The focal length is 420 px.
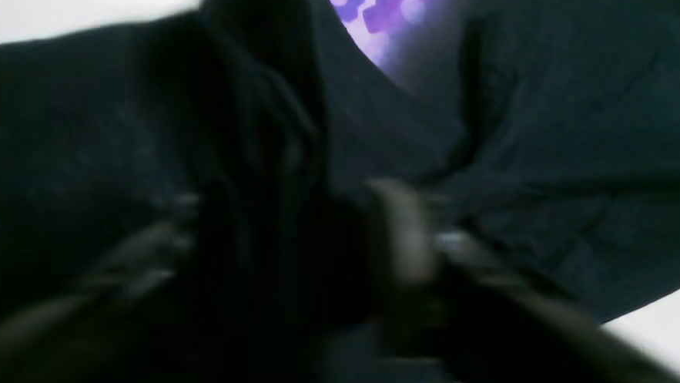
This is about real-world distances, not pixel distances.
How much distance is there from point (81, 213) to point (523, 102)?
6.64 inches

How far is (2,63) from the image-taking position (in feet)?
0.412

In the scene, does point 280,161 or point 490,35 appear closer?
point 280,161

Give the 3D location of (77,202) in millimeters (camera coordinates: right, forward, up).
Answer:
(-81, 122, -3)

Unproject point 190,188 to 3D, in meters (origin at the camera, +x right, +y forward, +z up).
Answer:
(-0.049, 0.133, 0.001)

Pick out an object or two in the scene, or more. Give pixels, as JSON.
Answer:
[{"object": "dark T-shirt", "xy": [574, 122]}]

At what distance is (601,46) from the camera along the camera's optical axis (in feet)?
0.661

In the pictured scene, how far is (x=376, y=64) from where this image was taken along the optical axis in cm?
18.3

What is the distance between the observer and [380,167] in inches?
6.03

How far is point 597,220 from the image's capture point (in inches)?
7.27

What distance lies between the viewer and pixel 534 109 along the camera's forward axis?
7.09 inches

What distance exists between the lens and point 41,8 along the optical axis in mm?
145

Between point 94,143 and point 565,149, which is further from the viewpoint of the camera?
point 565,149

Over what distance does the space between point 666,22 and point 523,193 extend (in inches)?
4.98

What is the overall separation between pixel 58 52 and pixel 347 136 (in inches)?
3.92

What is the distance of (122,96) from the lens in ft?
0.429

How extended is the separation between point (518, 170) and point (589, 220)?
0.043 metres
